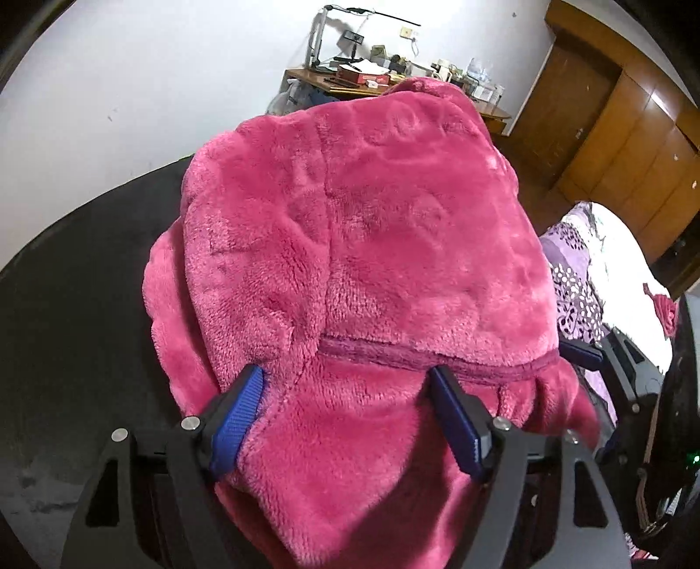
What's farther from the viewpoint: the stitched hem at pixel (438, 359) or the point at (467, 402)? The stitched hem at pixel (438, 359)
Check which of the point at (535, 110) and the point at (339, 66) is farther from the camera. The point at (535, 110)
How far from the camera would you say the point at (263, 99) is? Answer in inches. 41.2 inches
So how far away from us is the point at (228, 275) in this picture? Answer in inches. 3.7 inches
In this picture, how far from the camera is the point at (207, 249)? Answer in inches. 3.7 inches
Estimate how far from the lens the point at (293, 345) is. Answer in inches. 3.7 inches
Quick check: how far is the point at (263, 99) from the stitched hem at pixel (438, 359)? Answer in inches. 58.0 inches
